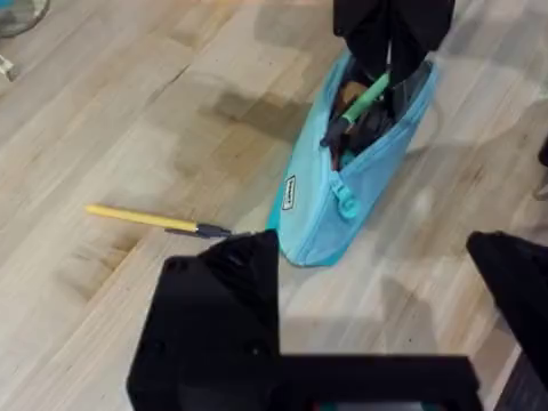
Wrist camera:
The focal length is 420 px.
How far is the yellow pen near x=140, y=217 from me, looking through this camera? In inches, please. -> Around 16.2 in
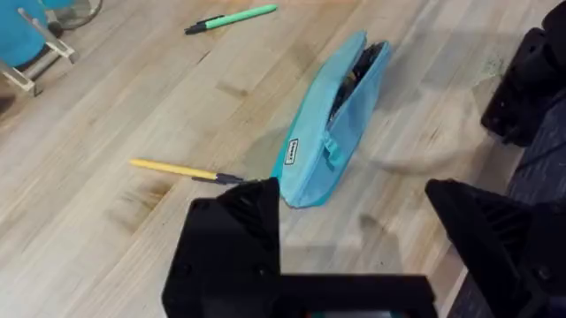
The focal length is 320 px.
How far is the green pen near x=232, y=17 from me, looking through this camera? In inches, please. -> Around 19.2 in
